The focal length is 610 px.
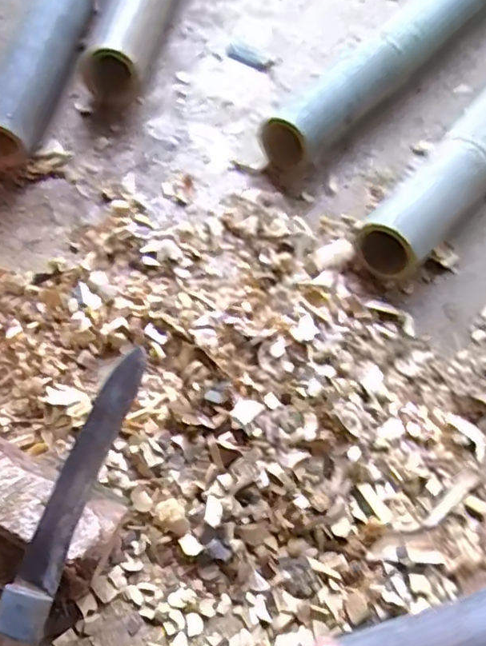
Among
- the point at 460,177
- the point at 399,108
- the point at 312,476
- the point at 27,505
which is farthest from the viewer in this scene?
the point at 399,108

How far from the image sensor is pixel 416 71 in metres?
0.845

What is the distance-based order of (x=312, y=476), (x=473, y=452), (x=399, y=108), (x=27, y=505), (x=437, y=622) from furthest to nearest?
(x=399, y=108) > (x=473, y=452) > (x=312, y=476) > (x=27, y=505) > (x=437, y=622)

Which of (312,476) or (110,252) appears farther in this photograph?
(110,252)

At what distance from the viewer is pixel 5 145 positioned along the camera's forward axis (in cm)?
70.4

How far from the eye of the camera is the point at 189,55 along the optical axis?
826mm

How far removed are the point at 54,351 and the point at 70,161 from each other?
9.96 inches

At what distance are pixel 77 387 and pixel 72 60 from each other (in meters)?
0.416

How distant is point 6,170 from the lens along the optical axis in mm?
723

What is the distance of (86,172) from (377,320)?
376 mm

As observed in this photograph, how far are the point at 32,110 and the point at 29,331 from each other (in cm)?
27.5

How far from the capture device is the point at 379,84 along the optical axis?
785mm

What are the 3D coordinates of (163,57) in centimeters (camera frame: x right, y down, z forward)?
(-10.2, -32.8, 80.7)

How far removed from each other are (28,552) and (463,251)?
1.880 feet

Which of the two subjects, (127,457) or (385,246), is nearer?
(127,457)

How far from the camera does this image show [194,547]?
52.9 cm

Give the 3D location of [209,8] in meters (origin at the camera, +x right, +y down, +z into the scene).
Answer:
(-0.049, -0.411, 0.868)

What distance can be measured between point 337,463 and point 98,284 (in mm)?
309

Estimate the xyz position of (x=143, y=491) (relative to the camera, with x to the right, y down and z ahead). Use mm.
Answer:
(-93, 158, 553)

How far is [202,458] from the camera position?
563 millimetres

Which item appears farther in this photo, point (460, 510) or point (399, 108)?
point (399, 108)

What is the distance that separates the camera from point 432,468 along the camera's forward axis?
60.8 centimetres

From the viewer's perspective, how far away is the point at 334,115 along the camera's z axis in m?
0.758
